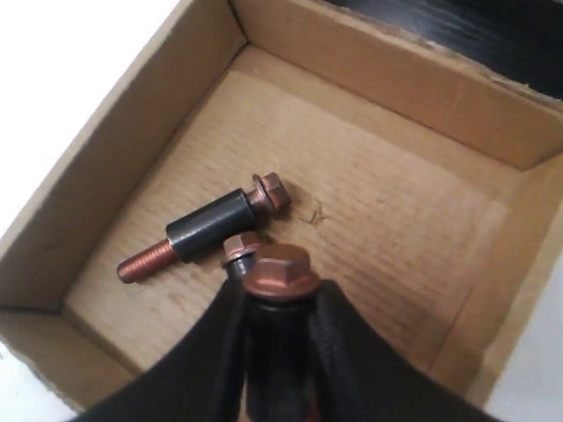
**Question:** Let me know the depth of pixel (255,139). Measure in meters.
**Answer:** 0.195 meters

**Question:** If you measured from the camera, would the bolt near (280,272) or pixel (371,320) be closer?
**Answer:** the bolt near (280,272)

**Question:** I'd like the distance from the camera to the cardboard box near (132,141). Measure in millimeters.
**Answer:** 183 millimeters

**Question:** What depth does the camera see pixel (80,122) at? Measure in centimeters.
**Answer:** 21.7 centimeters

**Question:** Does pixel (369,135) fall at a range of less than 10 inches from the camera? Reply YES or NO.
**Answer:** YES

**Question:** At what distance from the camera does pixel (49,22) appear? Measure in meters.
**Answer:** 0.241 meters

